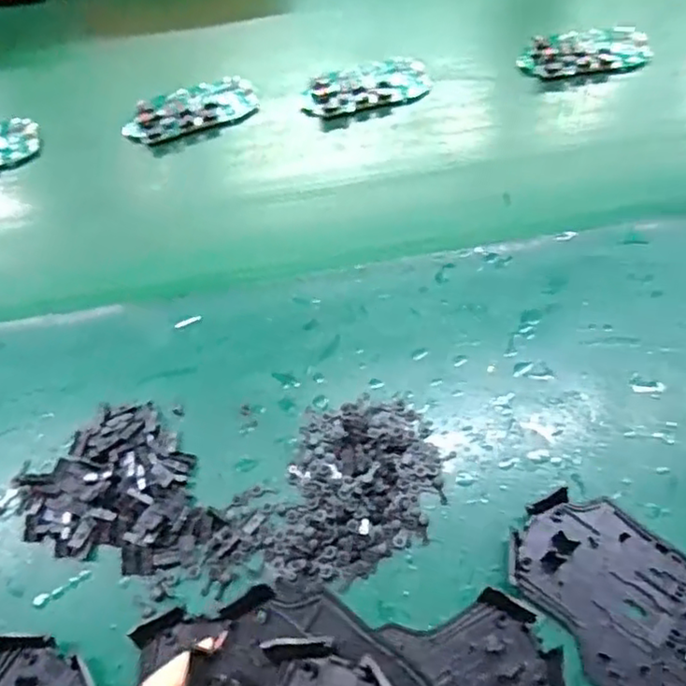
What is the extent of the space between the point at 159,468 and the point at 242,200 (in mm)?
198

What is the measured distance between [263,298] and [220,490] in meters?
0.124

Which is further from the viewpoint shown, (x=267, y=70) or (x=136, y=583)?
(x=267, y=70)

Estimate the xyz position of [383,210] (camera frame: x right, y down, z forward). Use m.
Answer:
(0.027, -0.089, 0.433)

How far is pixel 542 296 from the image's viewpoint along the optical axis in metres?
0.390

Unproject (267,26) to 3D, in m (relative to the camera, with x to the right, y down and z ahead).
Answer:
(-0.065, -0.272, 0.553)

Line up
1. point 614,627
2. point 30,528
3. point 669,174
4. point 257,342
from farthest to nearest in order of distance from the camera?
point 669,174 > point 257,342 > point 30,528 > point 614,627

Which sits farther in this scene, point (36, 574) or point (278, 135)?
point (278, 135)

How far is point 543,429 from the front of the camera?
1.157ft

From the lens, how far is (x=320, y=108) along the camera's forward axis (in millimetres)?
485

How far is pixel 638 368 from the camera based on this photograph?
370 mm

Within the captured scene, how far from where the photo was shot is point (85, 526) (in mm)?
332

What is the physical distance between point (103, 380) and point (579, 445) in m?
0.270

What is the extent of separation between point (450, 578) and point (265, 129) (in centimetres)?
33.9

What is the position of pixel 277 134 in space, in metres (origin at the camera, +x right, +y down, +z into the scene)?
(-0.049, -0.156, 0.478)

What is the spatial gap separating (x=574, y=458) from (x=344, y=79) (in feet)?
1.070

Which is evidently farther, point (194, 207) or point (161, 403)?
point (194, 207)

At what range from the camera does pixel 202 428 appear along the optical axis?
35.9cm

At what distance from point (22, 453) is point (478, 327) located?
272 millimetres

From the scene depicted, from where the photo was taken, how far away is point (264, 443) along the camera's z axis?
1.160 ft

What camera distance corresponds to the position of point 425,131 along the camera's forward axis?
475 millimetres

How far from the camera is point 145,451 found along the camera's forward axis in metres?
0.348

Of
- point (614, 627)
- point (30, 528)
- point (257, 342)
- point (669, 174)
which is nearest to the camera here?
point (614, 627)
